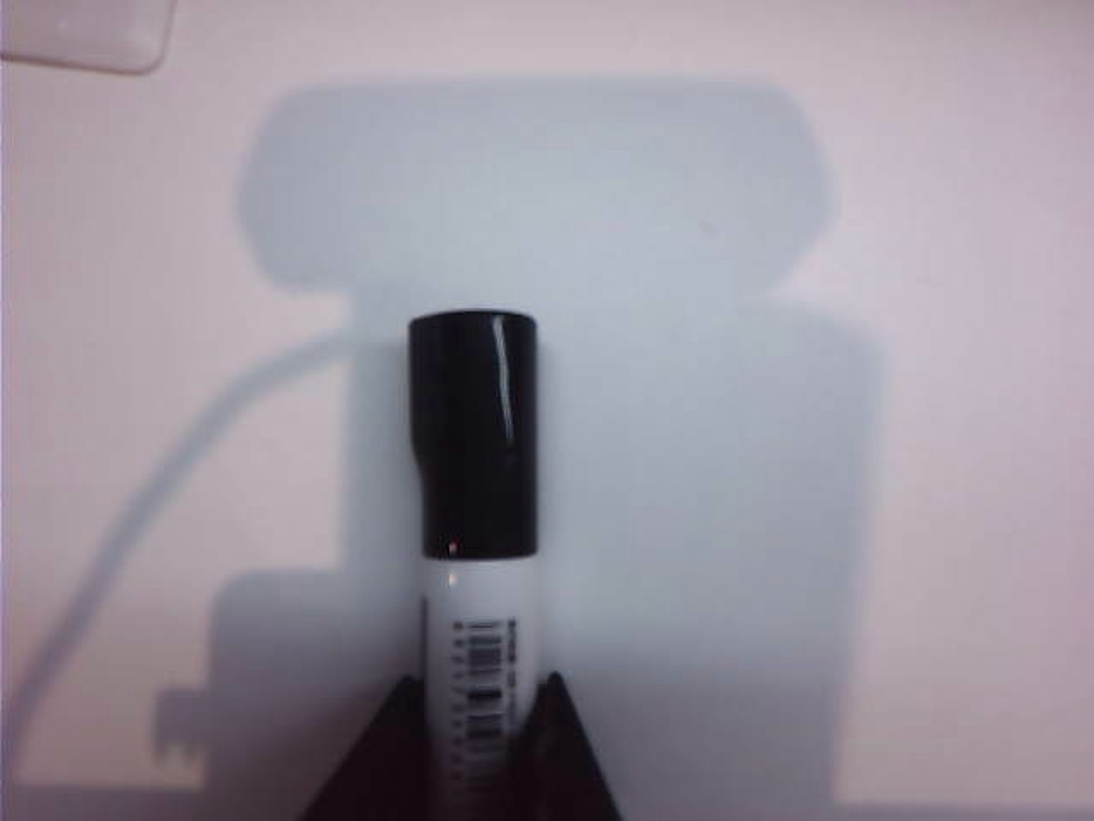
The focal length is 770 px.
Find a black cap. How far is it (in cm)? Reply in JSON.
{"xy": [472, 358], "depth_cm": 9.4}
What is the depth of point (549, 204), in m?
0.113
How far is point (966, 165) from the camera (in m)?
0.112
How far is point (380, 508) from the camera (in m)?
0.111
